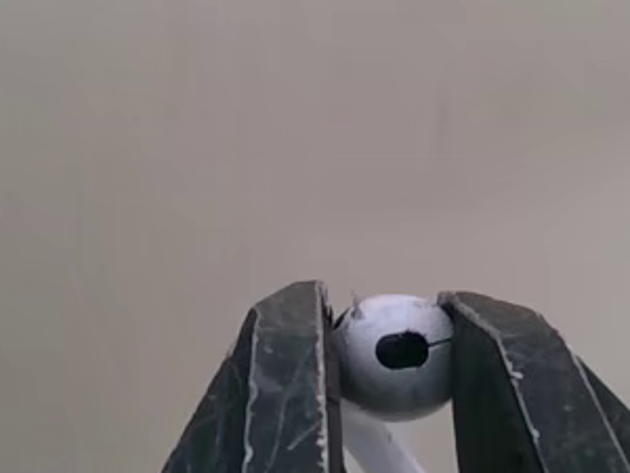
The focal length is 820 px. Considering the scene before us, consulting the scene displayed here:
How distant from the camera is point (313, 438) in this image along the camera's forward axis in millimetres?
67

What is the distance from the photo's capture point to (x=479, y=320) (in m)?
0.088

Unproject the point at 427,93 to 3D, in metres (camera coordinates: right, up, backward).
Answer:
(0.024, 0.030, -0.173)

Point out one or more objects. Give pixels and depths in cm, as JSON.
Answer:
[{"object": "white earbud", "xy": [395, 356], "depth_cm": 9.4}]

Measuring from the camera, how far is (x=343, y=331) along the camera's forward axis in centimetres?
9.5

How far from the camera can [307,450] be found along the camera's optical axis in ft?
0.214

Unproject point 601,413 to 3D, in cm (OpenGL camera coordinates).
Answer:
(2.5, -1.5, -7.0)

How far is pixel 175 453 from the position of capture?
6.9 centimetres

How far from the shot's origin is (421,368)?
0.093 metres

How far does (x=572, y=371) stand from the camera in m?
0.076

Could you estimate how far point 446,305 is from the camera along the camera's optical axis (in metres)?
0.098
